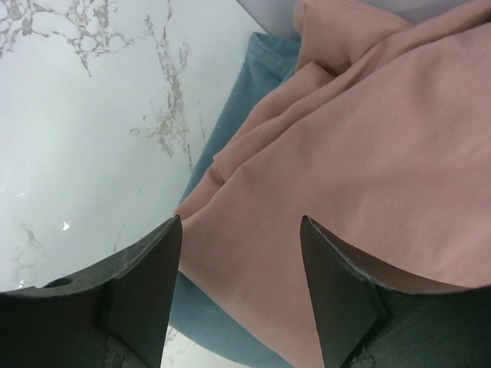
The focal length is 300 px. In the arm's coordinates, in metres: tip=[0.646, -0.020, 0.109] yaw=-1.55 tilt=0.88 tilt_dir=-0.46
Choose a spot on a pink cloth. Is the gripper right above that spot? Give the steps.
Pink cloth: pixel (370, 145)
Going straight down, the gripper lands at: (218, 216)
Error right in the picture ≈ 0.081 m
Error up in the picture ≈ 0.040 m
Picture right, in the arm's axes = (cos(yaw), sin(yaw)) = (cos(-1.55), sin(-1.55)) = (0.021, -1.000)
Picture up, in the arm's axes = (-sin(yaw), cos(yaw)) = (1.000, 0.021)
Move = error right × picture right + error up × picture up = 0.081 × (0.021, -1.000) + 0.040 × (1.000, 0.021) = (0.042, -0.080) m
New position = tip + move = (0.646, -0.020) + (0.042, -0.080) = (0.688, -0.100) m
Distance to move = √(0.042² + (-0.080)²) = 0.090 m
Lined up (within 0.02 m)? 0.090 ≥ 0.02, so no
